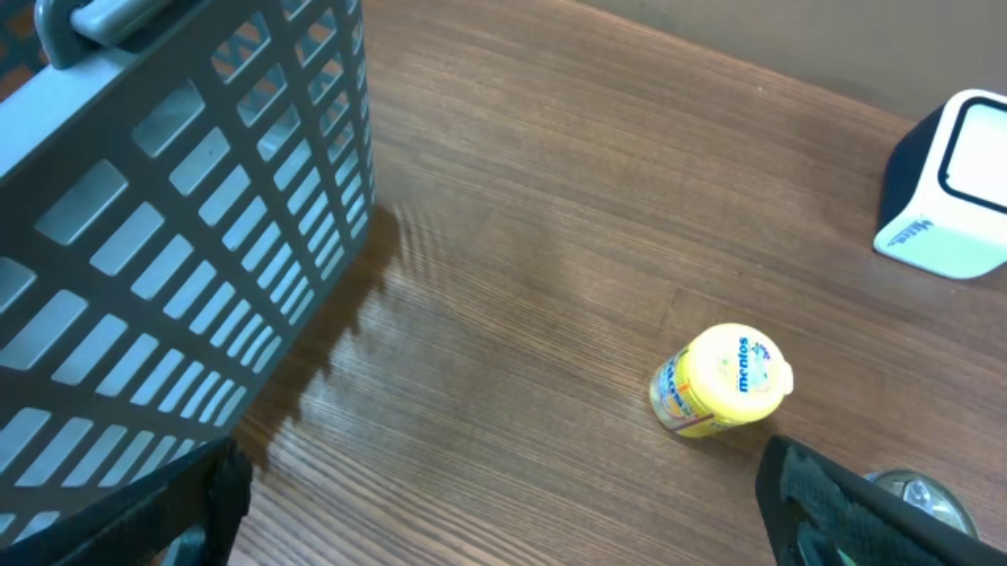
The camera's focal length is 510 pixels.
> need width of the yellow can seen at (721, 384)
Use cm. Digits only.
5.2
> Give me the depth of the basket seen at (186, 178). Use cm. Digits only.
18.0
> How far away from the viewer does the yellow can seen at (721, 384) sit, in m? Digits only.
0.284
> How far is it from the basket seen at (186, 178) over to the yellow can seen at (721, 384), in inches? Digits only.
10.8
